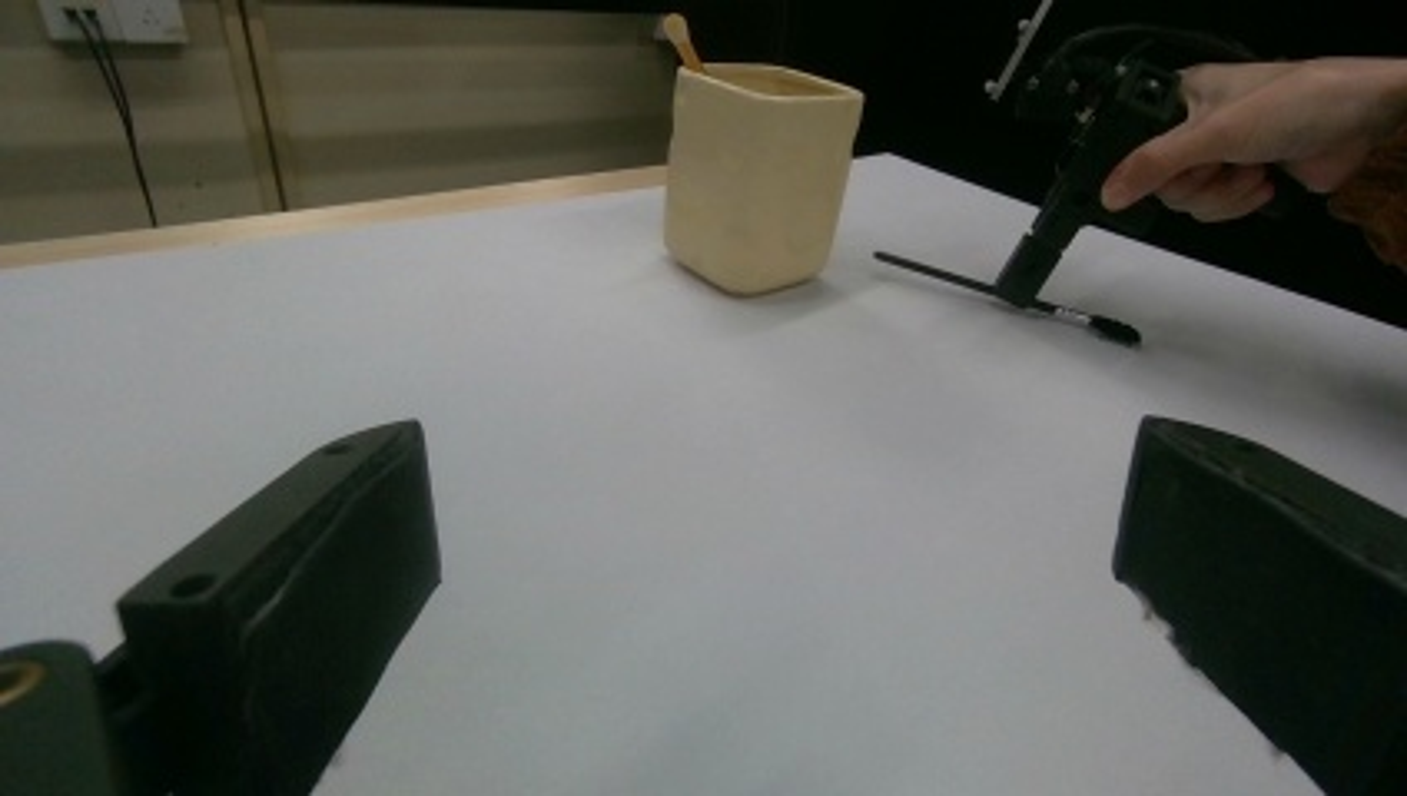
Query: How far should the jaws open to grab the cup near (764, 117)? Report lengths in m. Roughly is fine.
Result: 0.10 m
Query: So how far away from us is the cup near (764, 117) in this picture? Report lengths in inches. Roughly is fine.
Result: 14 in.
